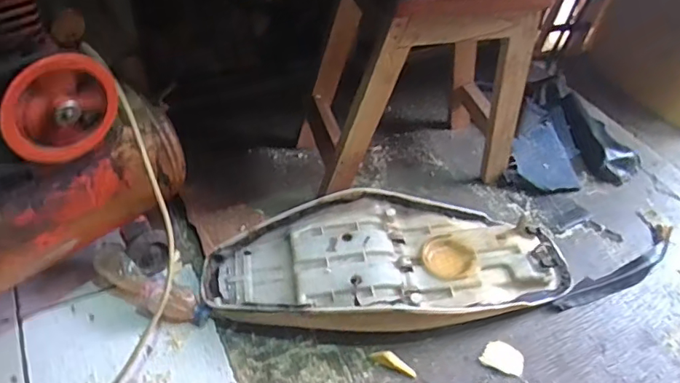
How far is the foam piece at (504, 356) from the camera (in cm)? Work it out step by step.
Opposite edges: (479, 356), (522, 373)
Physical size ≈ 8.3 cm
Size in the image = √((522 - 479)² + (373 - 356)²) = 46 px
Focal length ≈ 510 px
Depth = focal length · physical size / size in the image = 510 · 8.3 / 46 = 92.0 cm
